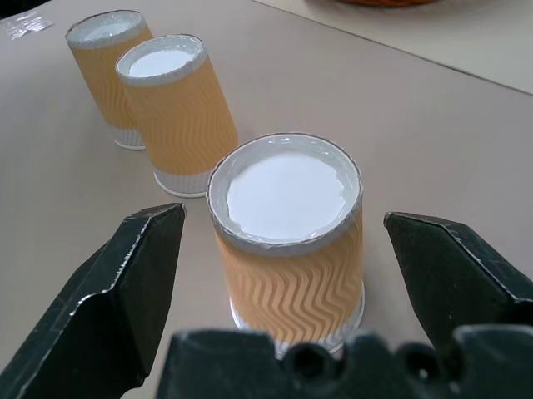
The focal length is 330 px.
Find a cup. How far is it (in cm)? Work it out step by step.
Pixel: (286, 193)
Endpoints: (218, 247), (361, 240)
Apparent size = sqrt((361 - 218)**2 + (247 - 240)**2) = 143 px
Physical size ~ 5.4 cm
Distance = focal length * physical size / apparent size = 330 * 5.4 / 143 = 12.5 cm
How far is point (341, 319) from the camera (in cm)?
14.1
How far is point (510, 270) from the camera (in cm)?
6.4
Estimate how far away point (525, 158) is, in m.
0.21
